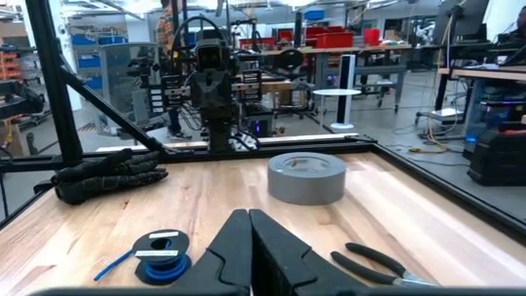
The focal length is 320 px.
9in wide hole, the grey tape roll pass or not
Reply YES or NO. YES
What is the distance between the camera and the black spool at 159,248 in inches? Round it. Tell me briefly. Roughly 15in from the viewpoint.
Of the grey tape roll and the pliers, which is a longer way from the camera? Tell me briefly. The grey tape roll is farther.
